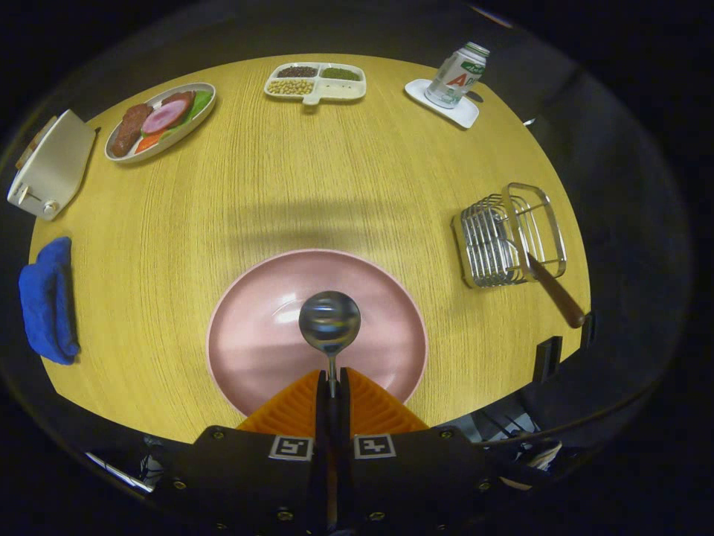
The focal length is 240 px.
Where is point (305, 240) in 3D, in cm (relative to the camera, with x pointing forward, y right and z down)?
(23.6, -5.1, -3.2)

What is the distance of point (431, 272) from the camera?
25.8 centimetres

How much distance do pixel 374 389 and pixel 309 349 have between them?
0.113m

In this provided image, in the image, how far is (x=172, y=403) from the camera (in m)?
0.171

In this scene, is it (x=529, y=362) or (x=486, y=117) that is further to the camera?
(x=486, y=117)

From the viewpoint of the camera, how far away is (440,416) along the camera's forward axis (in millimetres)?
227

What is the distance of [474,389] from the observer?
0.793 ft

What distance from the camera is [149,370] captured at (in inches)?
6.79

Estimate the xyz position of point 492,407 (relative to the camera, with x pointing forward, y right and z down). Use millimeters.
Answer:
(1095, 873, 964)

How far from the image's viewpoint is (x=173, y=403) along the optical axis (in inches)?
6.76

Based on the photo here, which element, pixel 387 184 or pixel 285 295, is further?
pixel 387 184

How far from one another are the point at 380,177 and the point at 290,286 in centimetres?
17.6

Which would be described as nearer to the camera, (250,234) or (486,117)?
(250,234)

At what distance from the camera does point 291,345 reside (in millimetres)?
206

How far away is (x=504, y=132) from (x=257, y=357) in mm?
625

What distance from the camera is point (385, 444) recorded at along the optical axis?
5.9 centimetres

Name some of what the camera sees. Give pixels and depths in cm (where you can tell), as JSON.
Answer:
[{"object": "toaster", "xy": [51, 165]}, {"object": "table", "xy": [315, 170], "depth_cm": 25.4}, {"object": "metal spoon", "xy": [329, 322], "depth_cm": 12.6}, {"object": "brown wooden handle", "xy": [550, 287]}, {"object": "blue cloth", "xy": [49, 299]}, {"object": "wire cutlery holder", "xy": [509, 234]}]

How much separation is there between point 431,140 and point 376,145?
0.095 meters
